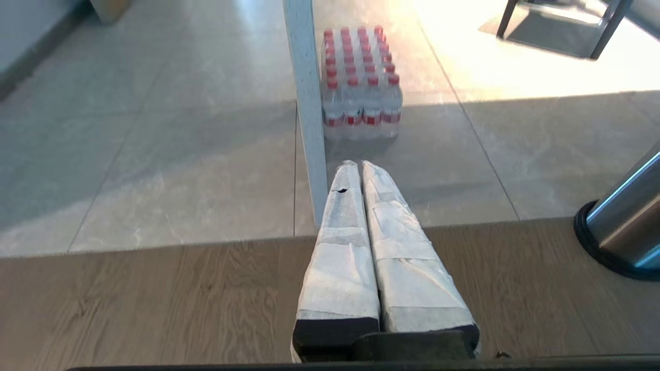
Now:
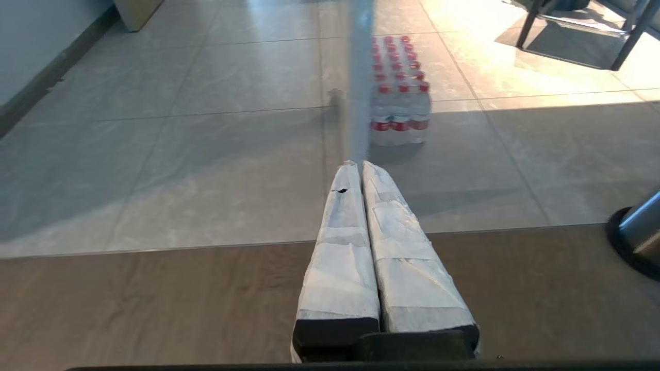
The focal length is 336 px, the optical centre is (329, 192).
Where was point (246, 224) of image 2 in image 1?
[213, 222]
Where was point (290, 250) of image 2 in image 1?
[255, 247]
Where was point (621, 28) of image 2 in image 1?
[602, 15]
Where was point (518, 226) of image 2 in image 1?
[487, 221]
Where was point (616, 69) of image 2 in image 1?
[595, 58]
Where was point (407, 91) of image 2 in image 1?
[376, 84]
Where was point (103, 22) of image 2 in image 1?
[76, 14]
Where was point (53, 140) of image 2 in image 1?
[21, 138]
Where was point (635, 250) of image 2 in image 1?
[600, 244]
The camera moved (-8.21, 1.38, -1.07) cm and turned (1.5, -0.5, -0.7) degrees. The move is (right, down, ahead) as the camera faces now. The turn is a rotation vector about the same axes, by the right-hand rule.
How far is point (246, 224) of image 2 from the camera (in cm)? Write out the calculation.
Same point in image 1: (213, 222)
Lens distortion: small
Without the rotation = (213, 222) rotated by (-1.5, 0.5, 0.7) degrees = (216, 229)
Parallax in x = 216 − 246 = -30 px
Pixels from centre = 216 − 329 = -113 px
Depth = (focal length × move right − pixels from centre × move ahead) / parallax = (336 × (-8.21) − (-113) × (-1.07)) / (-30) = (-2758.56 − 120.91) / (-30) = -2879.47 / (-30) = 96.0 cm
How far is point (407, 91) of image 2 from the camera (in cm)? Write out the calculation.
Same point in image 1: (376, 84)
Lens distortion: small
Without the rotation = (376, 84) rotated by (-1.5, 0.5, 0.7) degrees = (380, 94)
Parallax in x = 380 − 407 = -27 px
Pixels from centre = 380 − 329 = 51 px
Depth = (focal length × move right − pixels from centre × move ahead) / parallax = (336 × (-8.21) − 51 × (-1.07)) / (-27) = (-2758.56 − (-54.57)) / (-27) = -2703.99 / (-27) = 100.1 cm
